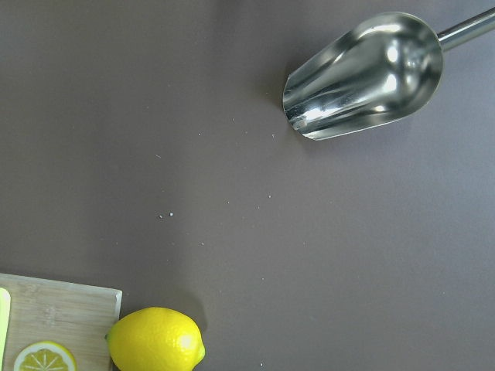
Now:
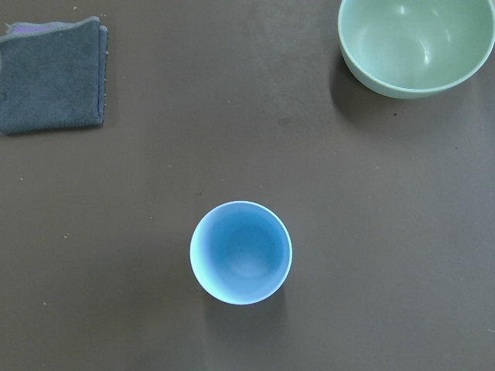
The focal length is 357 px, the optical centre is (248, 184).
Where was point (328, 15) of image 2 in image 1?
out of view
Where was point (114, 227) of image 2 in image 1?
out of view
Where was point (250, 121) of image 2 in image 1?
out of view
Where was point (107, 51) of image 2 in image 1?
out of view
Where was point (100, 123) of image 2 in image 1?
out of view
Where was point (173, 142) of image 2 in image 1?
out of view
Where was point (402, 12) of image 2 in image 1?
out of view
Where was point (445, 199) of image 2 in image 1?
[156, 34]
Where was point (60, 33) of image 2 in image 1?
out of view
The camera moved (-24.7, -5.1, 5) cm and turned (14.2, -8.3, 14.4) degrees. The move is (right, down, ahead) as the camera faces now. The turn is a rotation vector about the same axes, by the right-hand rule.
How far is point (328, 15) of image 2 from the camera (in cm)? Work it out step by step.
In image 1: out of view, so can't triangulate
Estimated depth ≈ 38.5 cm
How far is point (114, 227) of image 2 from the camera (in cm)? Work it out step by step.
In image 1: out of view, so can't triangulate
Estimated depth ≈ 36.7 cm
